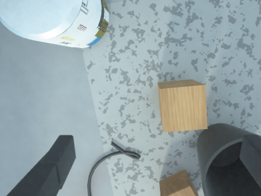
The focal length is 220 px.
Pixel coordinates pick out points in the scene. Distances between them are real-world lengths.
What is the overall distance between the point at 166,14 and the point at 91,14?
0.350 ft

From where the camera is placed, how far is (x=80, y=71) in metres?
0.28

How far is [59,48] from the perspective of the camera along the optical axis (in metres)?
0.28

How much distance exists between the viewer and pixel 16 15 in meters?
0.16

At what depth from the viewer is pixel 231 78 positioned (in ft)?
0.86

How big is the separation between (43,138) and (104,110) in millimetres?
94

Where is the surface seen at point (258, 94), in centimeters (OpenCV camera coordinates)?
(15.9, -0.5, 26.3)

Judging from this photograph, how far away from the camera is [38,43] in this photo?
27.7 centimetres

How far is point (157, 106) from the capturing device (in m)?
0.28

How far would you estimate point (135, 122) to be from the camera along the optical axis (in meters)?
0.28

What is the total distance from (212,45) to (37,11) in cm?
19.5

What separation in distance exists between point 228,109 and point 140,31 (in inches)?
5.81

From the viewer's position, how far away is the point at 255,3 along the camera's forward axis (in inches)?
9.70

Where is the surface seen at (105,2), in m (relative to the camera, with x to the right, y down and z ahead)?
(-0.030, -0.116, 0.261)

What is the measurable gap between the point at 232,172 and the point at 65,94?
9.23 inches

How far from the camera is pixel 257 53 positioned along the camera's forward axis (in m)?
0.26

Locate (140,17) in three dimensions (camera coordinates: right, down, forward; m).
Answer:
(0.012, -0.097, 0.261)

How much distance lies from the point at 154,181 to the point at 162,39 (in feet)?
0.62
